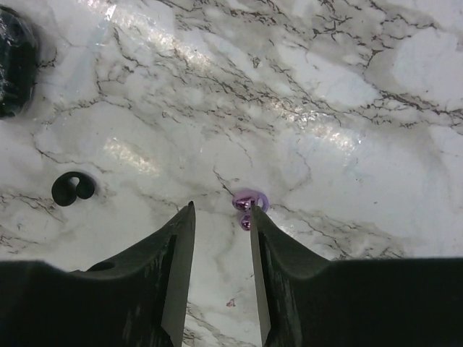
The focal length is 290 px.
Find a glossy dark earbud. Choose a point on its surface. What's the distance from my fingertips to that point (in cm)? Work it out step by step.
Where the fingertips would meet: pixel (221, 212), depth ≈ 14.9 cm
Glossy dark earbud: pixel (65, 191), depth ≈ 19.4 cm
Forward = object depth − fingertip depth = 19.4 − 14.9 = 4.5 cm
Right of the fingertips ≈ -11.0 cm
Down from the fingertips ≈ -0.8 cm
Distance = √(forward² + right² + down²) = √(4.5² + (-11.0)² + (-0.8)²) = 11.9 cm
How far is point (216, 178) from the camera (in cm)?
20.4
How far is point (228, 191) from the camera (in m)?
0.207
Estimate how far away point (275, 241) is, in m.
0.095
